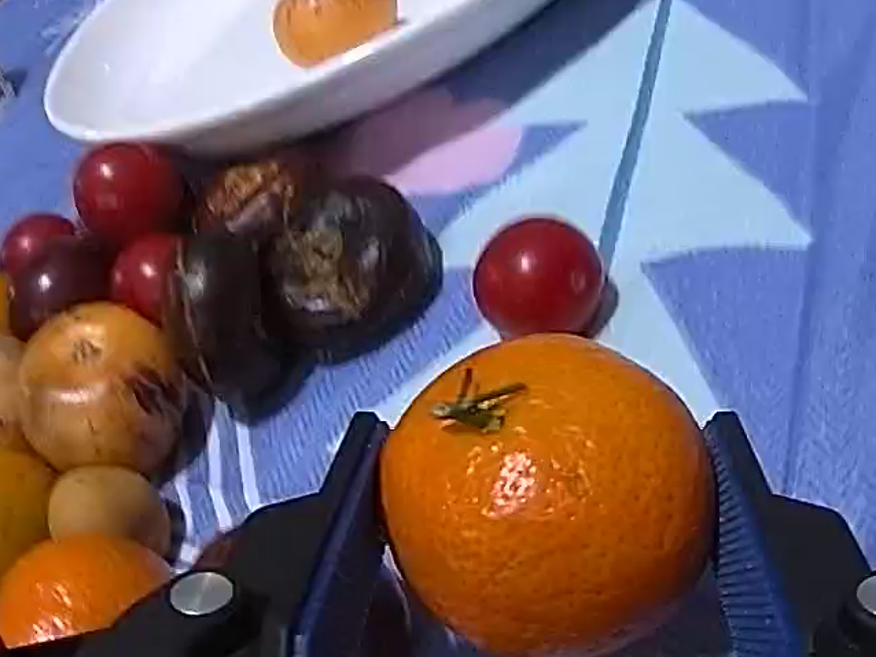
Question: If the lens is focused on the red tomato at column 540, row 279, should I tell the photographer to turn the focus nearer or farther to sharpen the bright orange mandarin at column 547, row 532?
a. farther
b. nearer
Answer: b

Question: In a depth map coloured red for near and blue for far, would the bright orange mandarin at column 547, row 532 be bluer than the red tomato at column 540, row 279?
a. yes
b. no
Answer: b

